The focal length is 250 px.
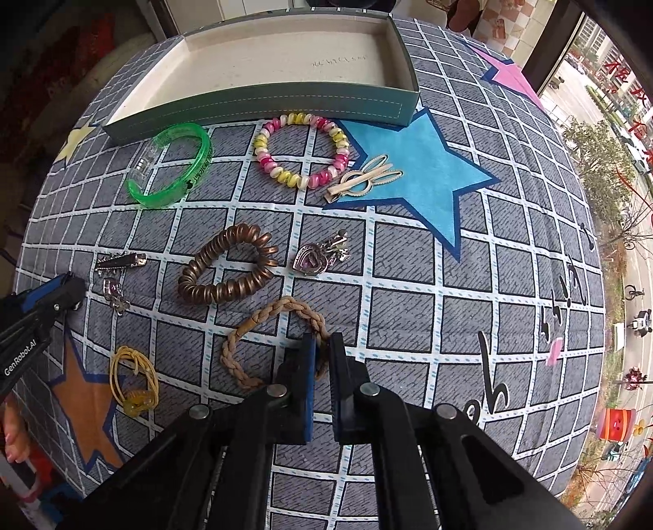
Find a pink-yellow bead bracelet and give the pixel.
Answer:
[302, 149]

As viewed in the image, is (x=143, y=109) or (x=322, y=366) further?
(x=143, y=109)

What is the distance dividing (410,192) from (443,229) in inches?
1.24

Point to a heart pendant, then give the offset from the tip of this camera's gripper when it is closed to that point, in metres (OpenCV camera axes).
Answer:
(316, 257), offset (-0.003, -0.048, 0.007)

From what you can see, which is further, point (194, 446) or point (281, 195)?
point (281, 195)

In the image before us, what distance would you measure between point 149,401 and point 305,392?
4.16 inches

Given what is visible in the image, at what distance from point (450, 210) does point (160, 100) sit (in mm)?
307

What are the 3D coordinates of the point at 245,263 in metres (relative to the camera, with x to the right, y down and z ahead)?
(-0.043, -0.009, 0.141)

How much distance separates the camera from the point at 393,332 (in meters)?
0.129

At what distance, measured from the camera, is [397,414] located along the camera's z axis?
0.064m

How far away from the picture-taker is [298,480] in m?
0.112

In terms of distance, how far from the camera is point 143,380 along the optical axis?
12.6cm

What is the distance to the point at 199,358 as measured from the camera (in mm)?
129

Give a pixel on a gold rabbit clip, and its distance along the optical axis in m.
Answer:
(363, 181), 0.146 m

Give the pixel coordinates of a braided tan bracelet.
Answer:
(249, 325)

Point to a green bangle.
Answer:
(180, 167)

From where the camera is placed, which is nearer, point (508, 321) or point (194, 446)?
point (194, 446)

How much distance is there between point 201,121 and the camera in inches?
6.40

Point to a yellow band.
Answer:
[134, 379]

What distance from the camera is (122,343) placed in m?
0.132

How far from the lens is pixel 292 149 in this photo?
6.19 inches

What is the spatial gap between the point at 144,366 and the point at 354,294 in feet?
0.437

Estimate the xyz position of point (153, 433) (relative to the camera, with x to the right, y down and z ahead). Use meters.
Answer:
(-0.113, 0.105, 0.118)
